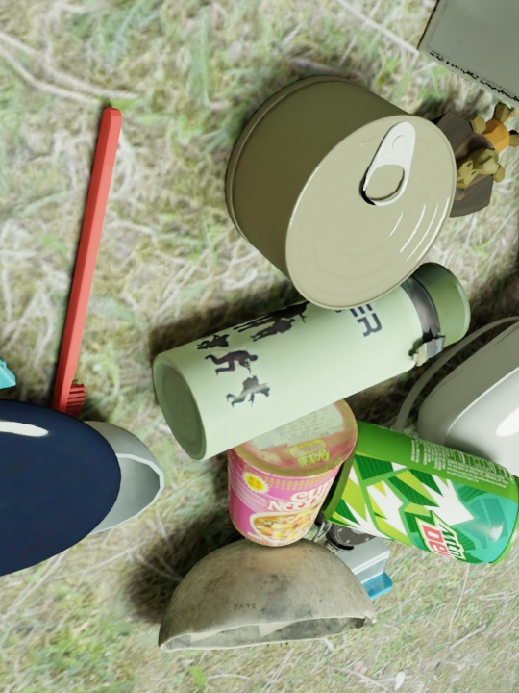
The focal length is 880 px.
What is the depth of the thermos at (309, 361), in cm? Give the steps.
Edges: (163, 414), (467, 297)
Real span across the view: about 23.0 cm
Span in pixels = sqrt((467 - 163)^2 + (414 - 297)^2) = 326 px
Depth = focal length * real span / span in pixels = 880 * 23.0 / 326 = 62.1 cm
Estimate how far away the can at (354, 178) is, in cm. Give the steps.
Edges: (237, 138), (434, 242)
Real span across the view: about 13.8 cm
Span in pixels = sqrt((434 - 237)^2 + (242 - 138)^2) = 223 px
Depth = focal length * real span / span in pixels = 880 * 13.8 / 223 = 54.5 cm
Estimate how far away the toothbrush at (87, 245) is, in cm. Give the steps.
Edges: (106, 106), (65, 413)
Real span across the view: about 18.1 cm
Span in pixels = sqrt((106 - 65)^2 + (413 - 106)^2) = 310 px
Depth = focal length * real span / span in pixels = 880 * 18.1 / 310 = 51.4 cm
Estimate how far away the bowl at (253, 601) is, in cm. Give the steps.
Edges: (160, 627), (372, 604)
Real span across the view: about 17.6 cm
Span in pixels = sqrt((372 - 160)^2 + (627 - 604)^2) = 213 px
Depth = focal length * real span / span in pixels = 880 * 17.6 / 213 = 72.7 cm
